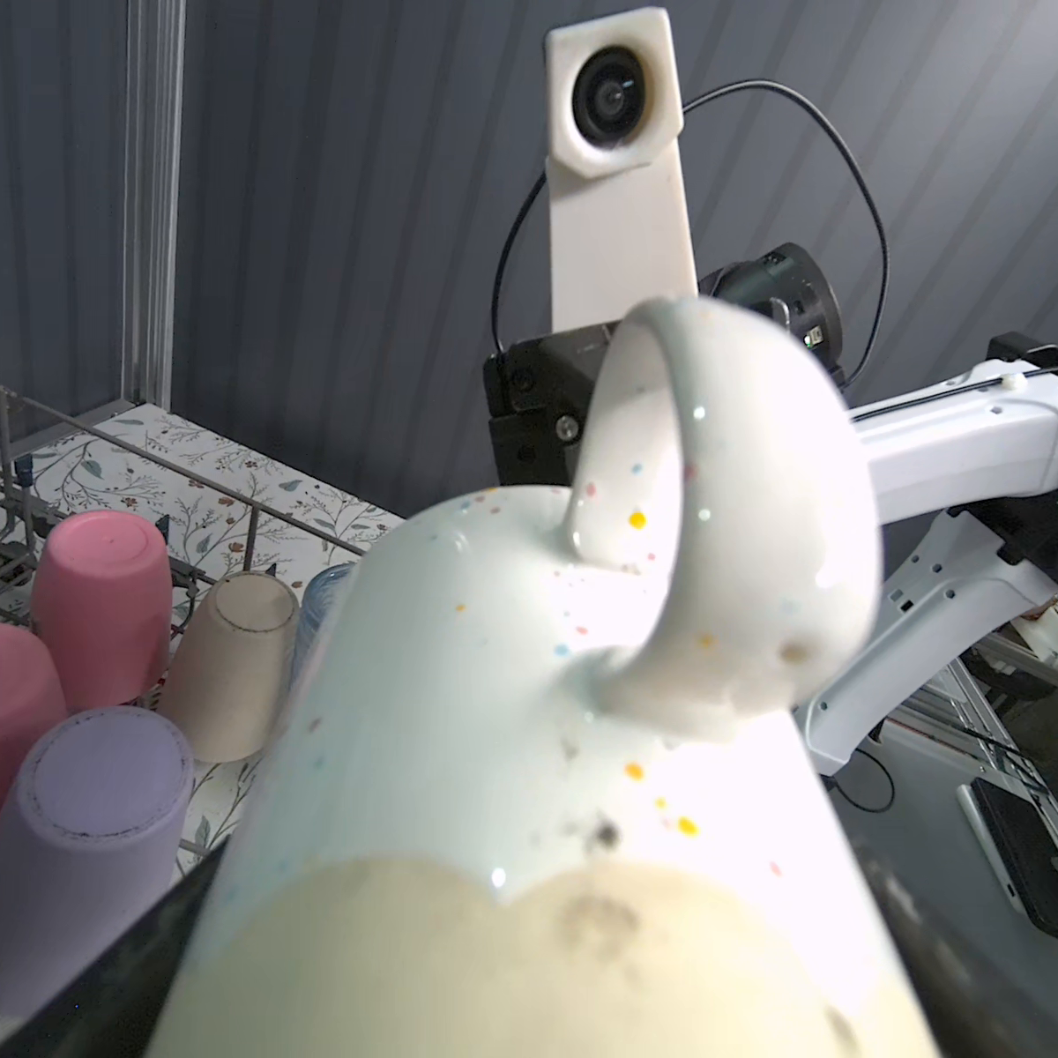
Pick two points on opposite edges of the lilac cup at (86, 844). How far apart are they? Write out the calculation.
Physical span ≈ 14.4 cm
Endpoints: (8, 1014), (148, 710)
Span in the image = √((148 − 8)² + (1014 − 710)²) = 335 px
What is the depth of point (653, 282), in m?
0.192
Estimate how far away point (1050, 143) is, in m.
0.520
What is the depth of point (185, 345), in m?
0.749
